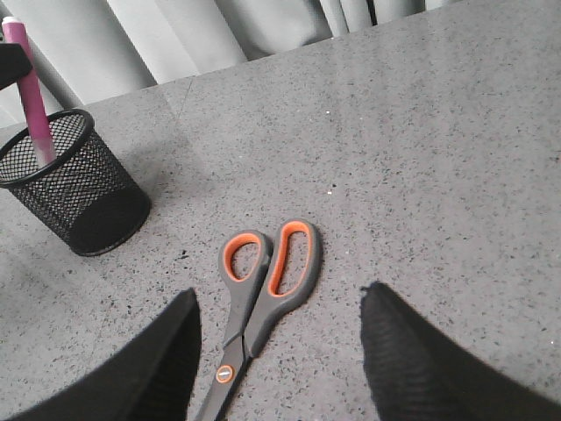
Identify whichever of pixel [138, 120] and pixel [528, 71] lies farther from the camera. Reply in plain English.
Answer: Pixel [138, 120], it's more distant.
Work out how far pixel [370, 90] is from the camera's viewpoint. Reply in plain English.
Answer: 16.6 inches or so.
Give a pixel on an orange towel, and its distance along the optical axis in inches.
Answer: I'd need a view that shows the orange towel, and this one doesn't.
